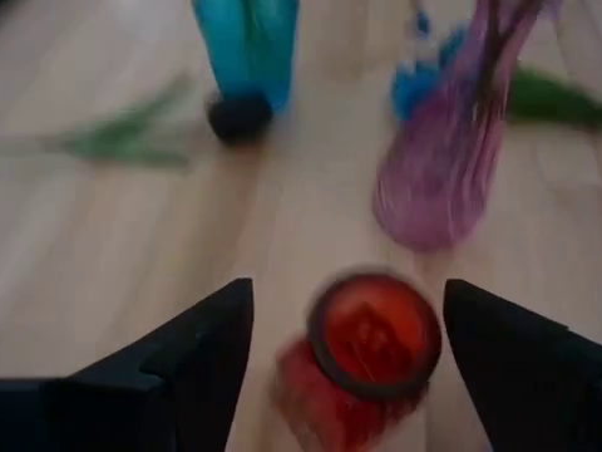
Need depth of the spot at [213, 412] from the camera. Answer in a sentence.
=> It's roughly 7.7 cm from the lens.
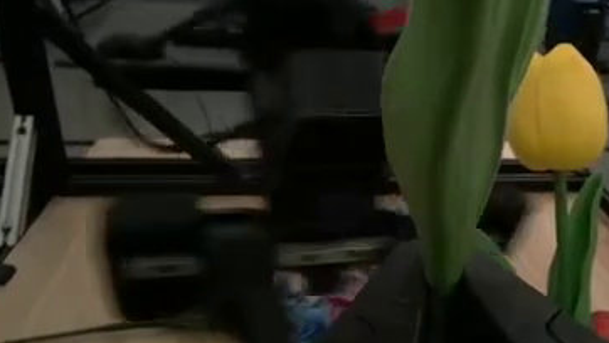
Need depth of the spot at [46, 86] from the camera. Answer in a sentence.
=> It's roughly 66.7 cm from the lens.
